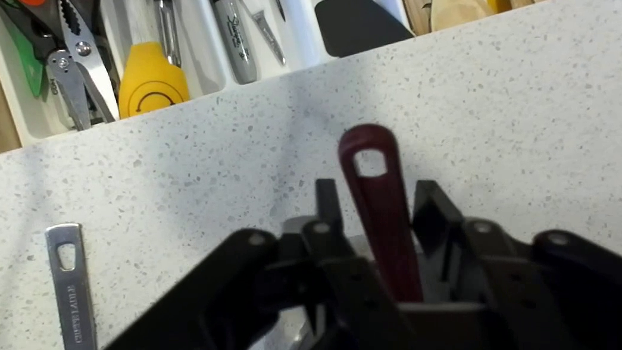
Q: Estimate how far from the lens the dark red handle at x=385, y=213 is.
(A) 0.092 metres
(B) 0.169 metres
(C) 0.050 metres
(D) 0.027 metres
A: B
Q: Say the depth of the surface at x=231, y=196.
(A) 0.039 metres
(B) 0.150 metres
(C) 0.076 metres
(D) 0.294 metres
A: D
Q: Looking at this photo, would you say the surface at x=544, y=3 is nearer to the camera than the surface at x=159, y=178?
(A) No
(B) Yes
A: A
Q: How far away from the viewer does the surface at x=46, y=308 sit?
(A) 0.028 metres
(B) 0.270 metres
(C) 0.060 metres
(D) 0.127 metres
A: B
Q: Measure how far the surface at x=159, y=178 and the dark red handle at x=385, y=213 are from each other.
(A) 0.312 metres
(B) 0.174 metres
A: B
